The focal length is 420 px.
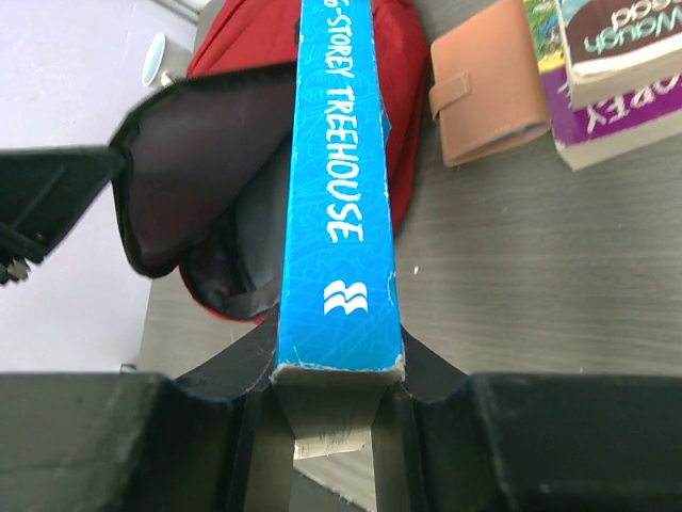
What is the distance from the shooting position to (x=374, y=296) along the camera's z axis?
7.7cm

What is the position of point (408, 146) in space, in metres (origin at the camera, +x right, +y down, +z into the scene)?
(0.052, -0.086, 0.329)

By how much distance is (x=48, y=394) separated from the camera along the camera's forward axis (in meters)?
0.034

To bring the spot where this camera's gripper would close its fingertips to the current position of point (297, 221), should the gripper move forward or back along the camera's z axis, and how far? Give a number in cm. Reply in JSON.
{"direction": "back", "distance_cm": 6.6}

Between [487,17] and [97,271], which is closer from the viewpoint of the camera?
[487,17]

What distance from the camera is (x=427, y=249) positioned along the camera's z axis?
0.325m

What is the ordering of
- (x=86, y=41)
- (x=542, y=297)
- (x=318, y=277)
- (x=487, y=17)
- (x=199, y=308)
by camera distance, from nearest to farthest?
(x=318, y=277) → (x=542, y=297) → (x=487, y=17) → (x=199, y=308) → (x=86, y=41)

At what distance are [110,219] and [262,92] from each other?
586 millimetres

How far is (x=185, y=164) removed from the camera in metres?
0.314

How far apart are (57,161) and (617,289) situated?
1.093 feet

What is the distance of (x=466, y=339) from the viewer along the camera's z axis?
0.288 m

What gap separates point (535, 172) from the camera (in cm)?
27.2

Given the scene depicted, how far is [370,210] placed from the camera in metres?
0.085

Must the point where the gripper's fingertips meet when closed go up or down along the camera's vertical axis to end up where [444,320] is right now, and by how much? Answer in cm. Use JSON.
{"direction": "down", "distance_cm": 2.9}

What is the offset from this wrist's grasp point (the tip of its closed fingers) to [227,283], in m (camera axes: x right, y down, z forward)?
(-0.116, 0.011, 0.281)

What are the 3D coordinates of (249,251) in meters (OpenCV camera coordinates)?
(-0.095, -0.004, 0.429)

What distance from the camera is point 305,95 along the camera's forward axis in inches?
4.02

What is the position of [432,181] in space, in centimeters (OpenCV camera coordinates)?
(7.1, -5.9, 33.2)

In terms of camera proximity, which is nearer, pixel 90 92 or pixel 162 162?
pixel 162 162

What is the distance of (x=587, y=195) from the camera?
0.247 m

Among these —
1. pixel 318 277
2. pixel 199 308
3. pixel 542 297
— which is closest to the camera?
pixel 318 277

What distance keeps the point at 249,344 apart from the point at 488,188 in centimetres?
24.3

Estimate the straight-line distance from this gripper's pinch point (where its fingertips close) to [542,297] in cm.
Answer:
16.5

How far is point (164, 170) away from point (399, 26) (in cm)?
21.9

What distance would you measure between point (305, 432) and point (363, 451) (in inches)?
10.29

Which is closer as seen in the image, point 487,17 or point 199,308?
point 487,17

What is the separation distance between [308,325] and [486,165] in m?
0.263
